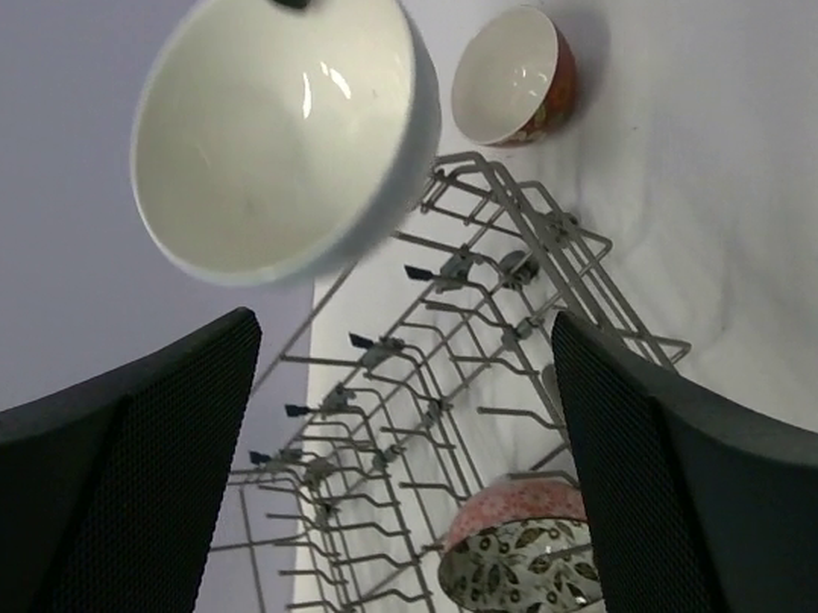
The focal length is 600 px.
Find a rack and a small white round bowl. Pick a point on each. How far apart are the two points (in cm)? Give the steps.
Rack: at (437, 404), depth: about 51.6 cm
Small white round bowl: at (515, 81), depth: about 52.3 cm
Gap across the image: about 29.1 cm
Depth gap = 52.3 - 51.6 = 0.7 cm
Distance = sqrt(gap across the image^2 + depth gap^2) = sqrt(29.1^2 + 0.7^2) = 29.1 cm
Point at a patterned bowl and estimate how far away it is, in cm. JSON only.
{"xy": [501, 566], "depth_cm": 41.0}
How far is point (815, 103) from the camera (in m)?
0.36
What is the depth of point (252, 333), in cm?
14.5
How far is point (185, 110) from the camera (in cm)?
23.8
